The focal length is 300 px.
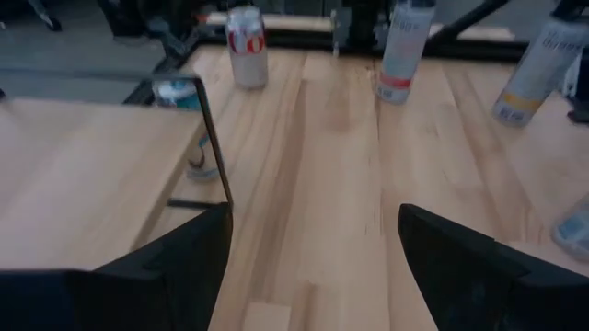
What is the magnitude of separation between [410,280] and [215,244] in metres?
0.278

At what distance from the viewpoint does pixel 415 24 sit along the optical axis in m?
0.418

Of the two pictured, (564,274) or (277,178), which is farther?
(277,178)

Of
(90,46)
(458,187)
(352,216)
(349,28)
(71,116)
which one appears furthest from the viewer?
(90,46)

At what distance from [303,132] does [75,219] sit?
33.0 cm

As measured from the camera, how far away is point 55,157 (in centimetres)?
22.2

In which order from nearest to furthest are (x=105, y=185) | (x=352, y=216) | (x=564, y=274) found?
(x=564, y=274), (x=105, y=185), (x=352, y=216)

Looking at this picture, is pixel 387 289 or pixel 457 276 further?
pixel 387 289

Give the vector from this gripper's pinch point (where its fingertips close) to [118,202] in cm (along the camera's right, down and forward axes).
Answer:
(-12.6, 0.3, 8.3)

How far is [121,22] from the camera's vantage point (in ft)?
8.800

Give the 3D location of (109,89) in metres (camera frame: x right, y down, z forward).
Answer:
(-1.368, -0.580, 2.168)

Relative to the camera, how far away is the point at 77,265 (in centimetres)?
16.3

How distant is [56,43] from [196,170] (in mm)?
3298

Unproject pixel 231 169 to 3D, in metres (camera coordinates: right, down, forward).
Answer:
(-0.090, 0.001, 0.414)

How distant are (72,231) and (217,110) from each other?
0.357 m

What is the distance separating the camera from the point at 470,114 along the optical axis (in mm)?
499

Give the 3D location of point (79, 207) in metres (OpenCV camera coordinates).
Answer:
(-0.140, 0.025, 0.190)

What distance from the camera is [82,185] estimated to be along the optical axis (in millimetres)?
203

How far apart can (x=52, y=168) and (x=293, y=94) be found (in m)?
0.392

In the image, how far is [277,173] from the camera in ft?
1.338

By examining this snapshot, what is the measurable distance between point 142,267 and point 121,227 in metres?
0.142

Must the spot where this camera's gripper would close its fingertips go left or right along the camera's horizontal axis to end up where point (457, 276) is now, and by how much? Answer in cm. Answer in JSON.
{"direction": "right", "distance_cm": 3.1}

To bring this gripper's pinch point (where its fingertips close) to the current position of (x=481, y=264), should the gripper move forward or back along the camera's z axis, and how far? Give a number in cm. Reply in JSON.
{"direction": "back", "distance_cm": 4.2}

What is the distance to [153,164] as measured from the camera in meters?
0.216

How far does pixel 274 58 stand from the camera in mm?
635

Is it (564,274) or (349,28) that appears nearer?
(564,274)

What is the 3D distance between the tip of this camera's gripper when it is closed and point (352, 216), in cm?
25.9
